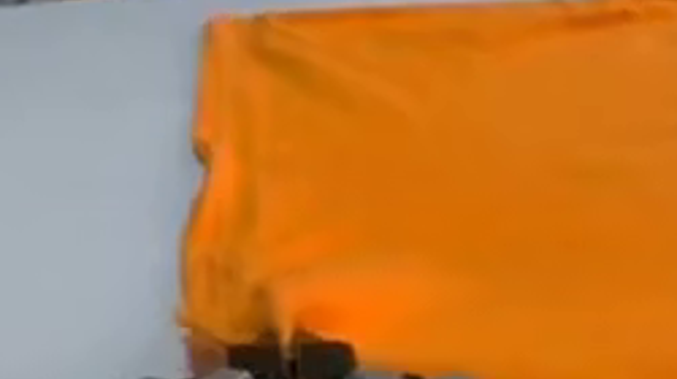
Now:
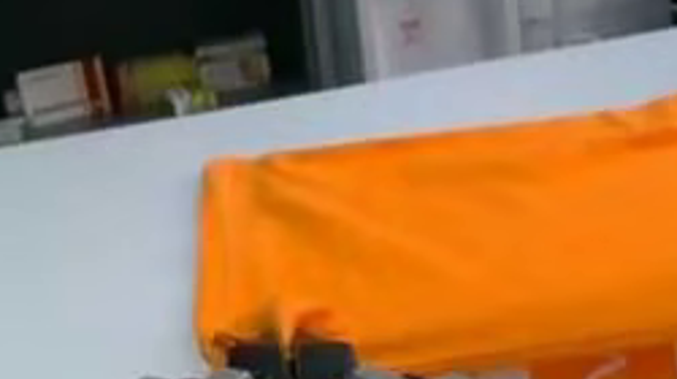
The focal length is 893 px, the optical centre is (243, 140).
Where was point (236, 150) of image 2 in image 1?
[236, 10]
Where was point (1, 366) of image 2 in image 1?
[31, 169]
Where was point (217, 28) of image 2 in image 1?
out of view
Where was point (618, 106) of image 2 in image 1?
out of view
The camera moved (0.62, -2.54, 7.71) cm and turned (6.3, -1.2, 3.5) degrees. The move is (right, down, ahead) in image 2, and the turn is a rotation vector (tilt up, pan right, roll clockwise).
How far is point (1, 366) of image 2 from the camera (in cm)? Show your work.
Same point in image 1: (31, 169)
Lens distortion: small
Without the rotation = (31, 169) rotated by (-6.3, 1.2, -3.5) degrees = (54, 280)
Disparity in y = 280 - 366 = -86 px
Pixels from centre = 280 - 140 = 140 px
Depth = (focal length * move down - pixels from centre * move ahead) / disparity = (893 * (-2.54) - 140 * 7.71) / (-86) = (-2268.22 - 1079.4) / (-86) = -3347.62 / (-86) = 38.9 cm
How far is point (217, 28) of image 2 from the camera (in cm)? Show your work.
Same point in image 1: out of view, so can't triangulate
Depth by eye ~ 195.0 cm
